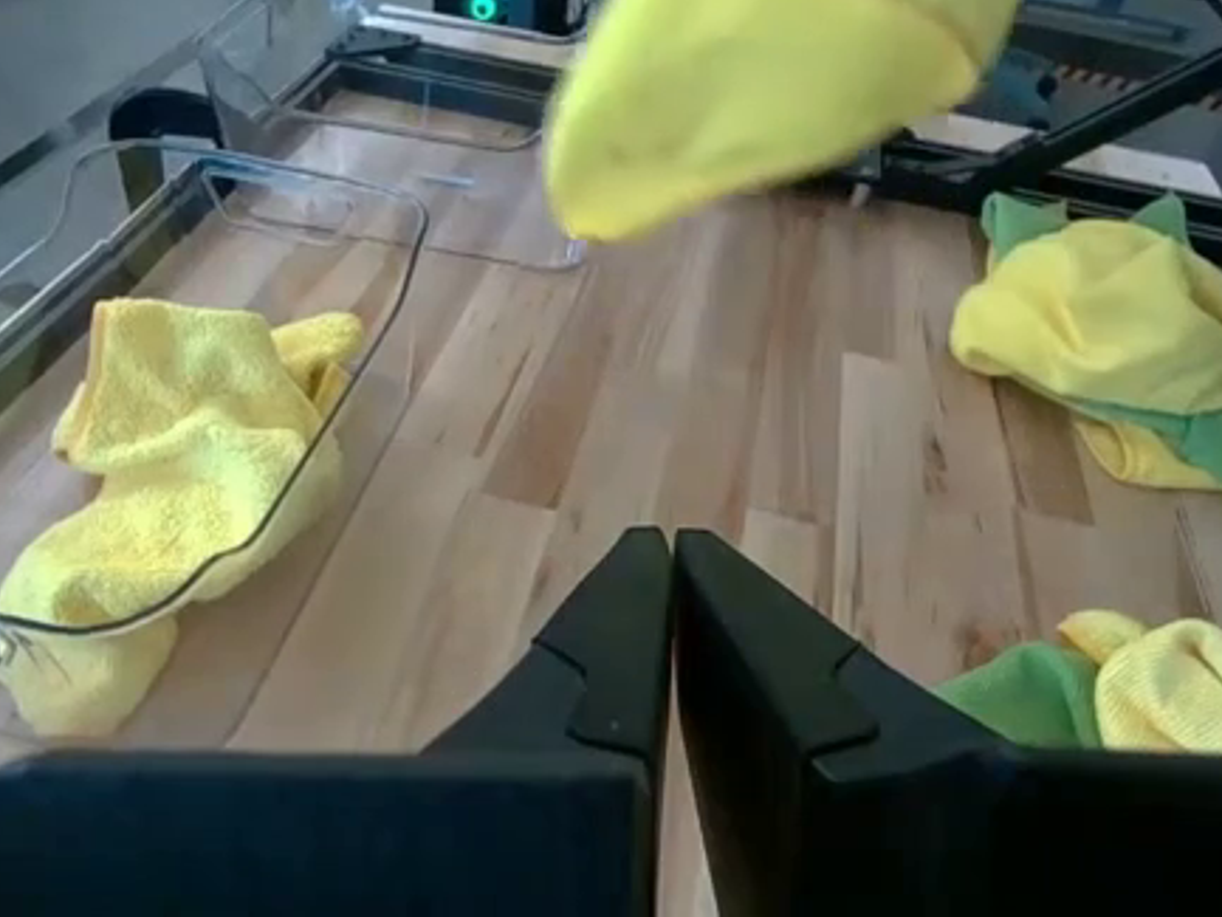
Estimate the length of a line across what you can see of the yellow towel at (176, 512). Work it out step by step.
Actual size ≈ 17.4 cm
Opposite edges: (104, 731), (244, 311)
Size in the image = √((244 - 104)² + (731 - 311)²) = 443 px
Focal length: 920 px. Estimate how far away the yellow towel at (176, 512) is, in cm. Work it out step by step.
Distance = focal length · actual size / size in the image = 920 · 17.4 / 443 = 36.1 cm
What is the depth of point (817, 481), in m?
0.470
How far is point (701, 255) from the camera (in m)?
0.615
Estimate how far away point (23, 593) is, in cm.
33.8
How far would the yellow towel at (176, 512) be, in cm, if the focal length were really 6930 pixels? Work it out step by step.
Distance = focal length · actual size / size in the image = 6930 · 17.4 / 443 = 272.2 cm
